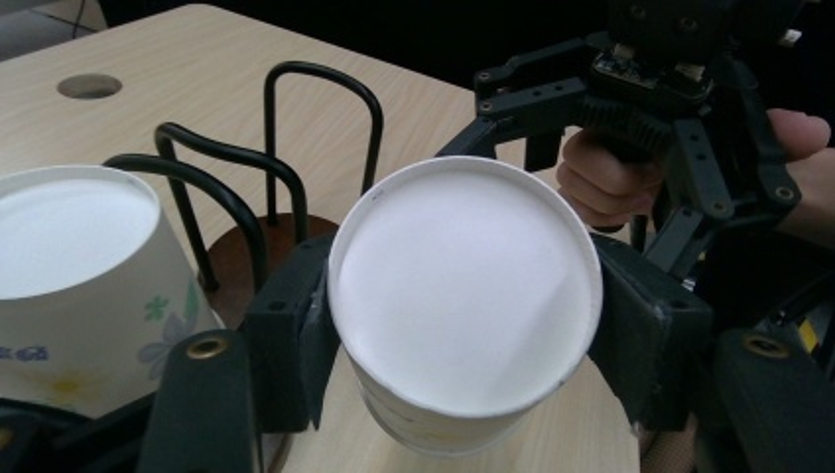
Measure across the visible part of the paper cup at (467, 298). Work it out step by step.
Physical size ≈ 5.1 cm
Edges: (345, 345), (594, 250)
Apparent size = √((594 - 345)² + (345 - 250)²) = 267 px
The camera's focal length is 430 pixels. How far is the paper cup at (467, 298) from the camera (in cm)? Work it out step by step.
Depth = focal length · physical size / apparent size = 430 · 5.1 / 267 = 8.2 cm
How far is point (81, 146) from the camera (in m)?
0.334
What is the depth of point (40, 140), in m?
0.330
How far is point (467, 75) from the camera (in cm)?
72.5
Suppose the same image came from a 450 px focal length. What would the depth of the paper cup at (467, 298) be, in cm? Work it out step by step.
Depth = focal length · physical size / apparent size = 450 · 5.1 / 267 = 8.6 cm
